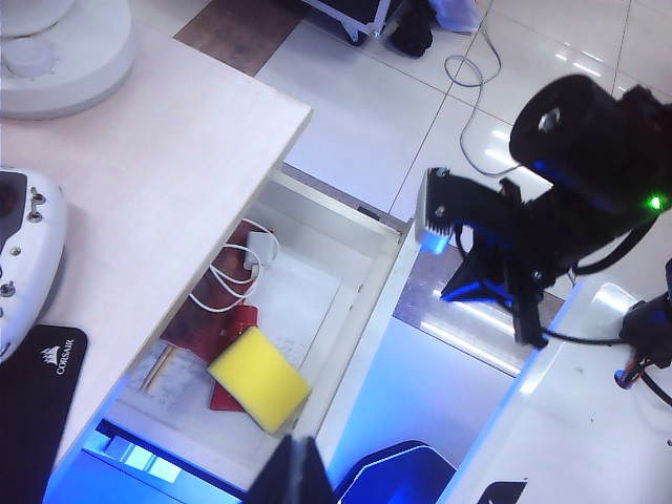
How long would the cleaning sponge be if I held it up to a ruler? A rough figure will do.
0.10m.
